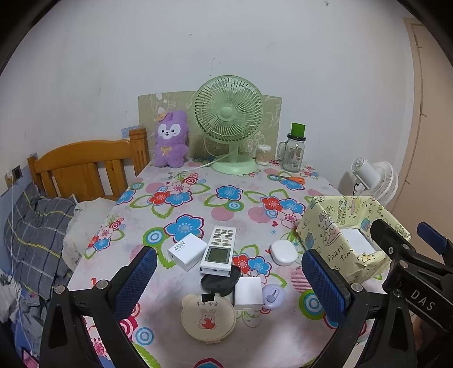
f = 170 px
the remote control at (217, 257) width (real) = 42 mm.
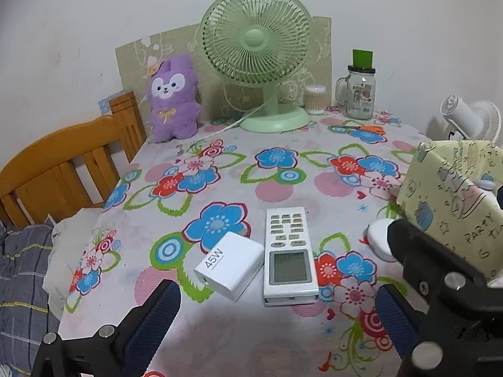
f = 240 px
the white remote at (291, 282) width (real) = 43 mm.
